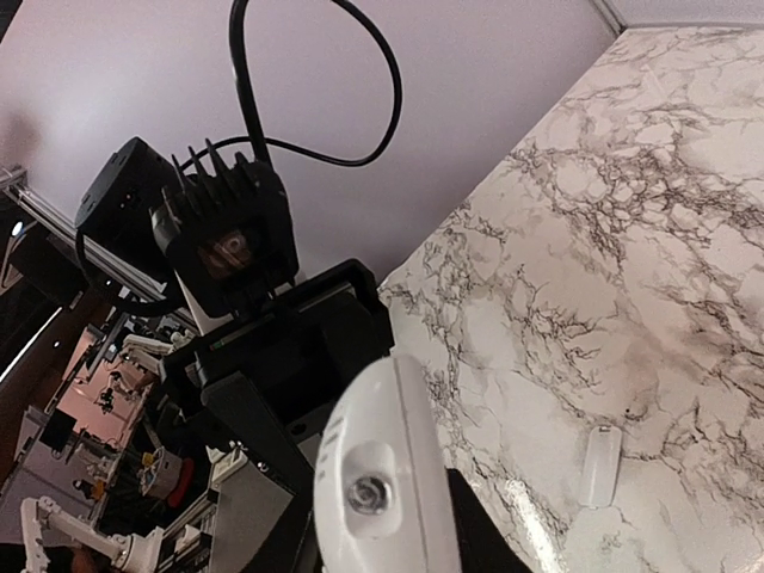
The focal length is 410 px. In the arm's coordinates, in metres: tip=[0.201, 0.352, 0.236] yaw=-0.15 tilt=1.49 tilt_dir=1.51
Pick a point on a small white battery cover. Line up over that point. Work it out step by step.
Small white battery cover: pixel (603, 450)
Going straight down, the gripper lands at: (635, 570)
Offset right in the picture ~ 0.009 m, after correcting for the viewing angle (in raw pixels, the point is left of the landing spot)
Offset up in the picture ~ 0.093 m
Picture right, in the arm's axes = (cos(yaw), sin(yaw)) = (cos(-0.15), sin(-0.15)) = (0.989, -0.149)
Picture up, in the arm's axes = (-sin(yaw), cos(yaw)) = (0.149, 0.989)
Move = offset right * picture right + offset up * picture up = 0.009 * (0.989, -0.149) + 0.093 * (0.149, 0.989) = (0.023, 0.091) m
Target = tip + move = (0.201, 0.352) + (0.023, 0.091) = (0.224, 0.443) m
Distance to move = sqrt(0.023**2 + 0.091**2) = 0.094 m
Lined up before the move (within 0.02 m)? 0.094 >= 0.02, so no
